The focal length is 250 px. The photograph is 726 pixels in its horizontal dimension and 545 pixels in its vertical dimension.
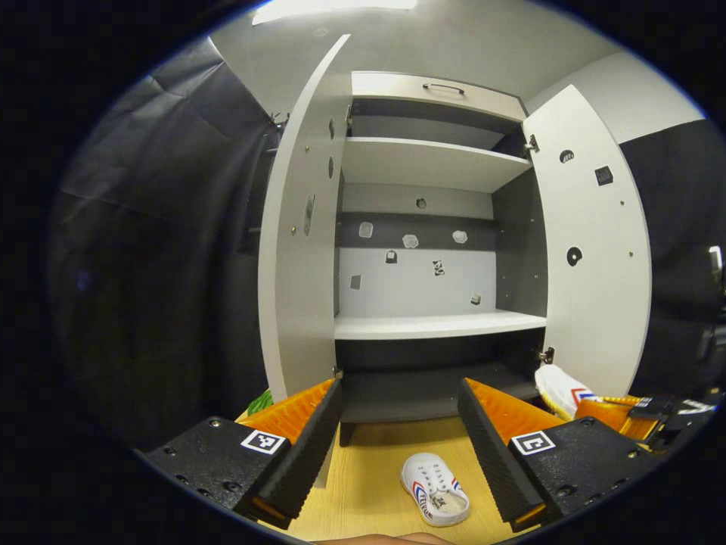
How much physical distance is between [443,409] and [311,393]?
0.36 metres

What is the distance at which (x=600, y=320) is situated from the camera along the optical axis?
24.2cm

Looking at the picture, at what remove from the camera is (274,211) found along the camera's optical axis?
16.3 cm

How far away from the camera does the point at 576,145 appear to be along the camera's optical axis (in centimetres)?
26.1

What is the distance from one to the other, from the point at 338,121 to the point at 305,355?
1.287 ft

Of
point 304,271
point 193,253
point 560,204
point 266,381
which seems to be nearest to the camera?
point 304,271

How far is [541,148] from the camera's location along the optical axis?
1.230ft

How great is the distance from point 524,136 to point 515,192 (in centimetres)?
19.0

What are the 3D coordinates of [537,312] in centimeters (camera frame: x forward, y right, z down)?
(44.4, 39.7, 10.7)

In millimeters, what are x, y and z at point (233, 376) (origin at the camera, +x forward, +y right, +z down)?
(690, -474, 403)

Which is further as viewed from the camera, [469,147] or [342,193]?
[342,193]

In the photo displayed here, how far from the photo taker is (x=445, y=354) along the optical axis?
2.085 ft

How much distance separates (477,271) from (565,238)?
1.109 feet

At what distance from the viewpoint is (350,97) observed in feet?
1.37

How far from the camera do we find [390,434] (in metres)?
0.42

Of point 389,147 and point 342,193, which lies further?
point 342,193

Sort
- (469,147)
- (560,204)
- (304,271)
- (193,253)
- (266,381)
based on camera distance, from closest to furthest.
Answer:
(304,271) → (560,204) → (469,147) → (193,253) → (266,381)

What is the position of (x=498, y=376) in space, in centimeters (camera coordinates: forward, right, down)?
(46.7, 31.8, 29.0)

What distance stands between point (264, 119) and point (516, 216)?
45.53 inches

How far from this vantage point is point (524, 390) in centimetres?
36.3

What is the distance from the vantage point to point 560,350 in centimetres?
33.1

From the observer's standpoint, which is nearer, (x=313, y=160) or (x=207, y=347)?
(x=313, y=160)

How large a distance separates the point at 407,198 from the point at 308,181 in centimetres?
50.6
